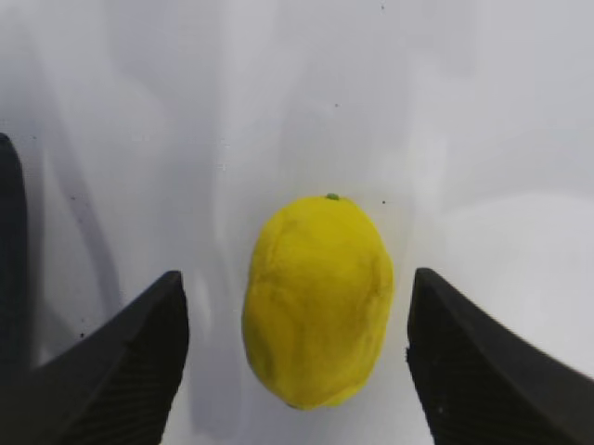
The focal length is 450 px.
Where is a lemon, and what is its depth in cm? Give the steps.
Position in the image: (316, 298)
Endpoints: (303, 410), (334, 193)
Apparent span = √((334 - 303)² + (410 - 193)²) = 219 px
Actual span ≈ 6.7 cm
Depth = focal length × actual span / apparent span = 450 × 6.7 / 219 = 13.8 cm
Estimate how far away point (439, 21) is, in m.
0.154
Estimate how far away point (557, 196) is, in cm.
14.7
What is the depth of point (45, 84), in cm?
20.5
